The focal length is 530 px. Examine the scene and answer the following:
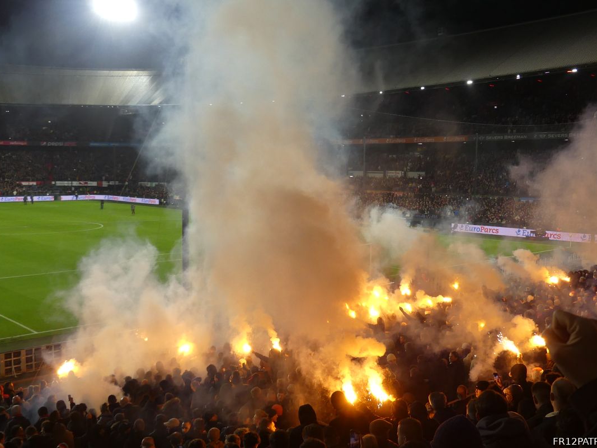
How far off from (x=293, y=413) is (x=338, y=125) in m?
23.0

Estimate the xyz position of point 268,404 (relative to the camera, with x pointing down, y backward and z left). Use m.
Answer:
(1.80, -5.26, 0.30)

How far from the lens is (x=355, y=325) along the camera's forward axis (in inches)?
327

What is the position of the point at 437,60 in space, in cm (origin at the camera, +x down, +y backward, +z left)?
(-983, -3194, -839)

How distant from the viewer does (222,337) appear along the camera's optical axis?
31.5 feet

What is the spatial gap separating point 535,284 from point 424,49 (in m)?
23.2

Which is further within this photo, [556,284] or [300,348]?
[556,284]

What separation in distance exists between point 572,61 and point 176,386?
25.8 m

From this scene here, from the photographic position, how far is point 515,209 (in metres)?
29.1

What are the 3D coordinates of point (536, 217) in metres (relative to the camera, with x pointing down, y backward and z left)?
(-0.33, -27.02, -12.07)

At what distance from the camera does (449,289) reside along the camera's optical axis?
12652mm

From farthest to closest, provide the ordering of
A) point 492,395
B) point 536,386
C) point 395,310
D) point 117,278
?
point 117,278
point 395,310
point 536,386
point 492,395

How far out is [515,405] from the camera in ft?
15.3

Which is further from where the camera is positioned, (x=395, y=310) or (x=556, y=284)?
(x=556, y=284)

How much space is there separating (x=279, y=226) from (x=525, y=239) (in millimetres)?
22155

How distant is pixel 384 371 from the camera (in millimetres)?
6584

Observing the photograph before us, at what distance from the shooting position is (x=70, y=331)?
39.5 ft

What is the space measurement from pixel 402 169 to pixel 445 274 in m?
25.0

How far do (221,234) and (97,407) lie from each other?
3.46 metres

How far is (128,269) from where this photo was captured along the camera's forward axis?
14.4 meters

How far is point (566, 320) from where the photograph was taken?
1754mm

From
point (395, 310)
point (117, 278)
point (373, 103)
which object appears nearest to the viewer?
point (395, 310)

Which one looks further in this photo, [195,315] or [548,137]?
[548,137]
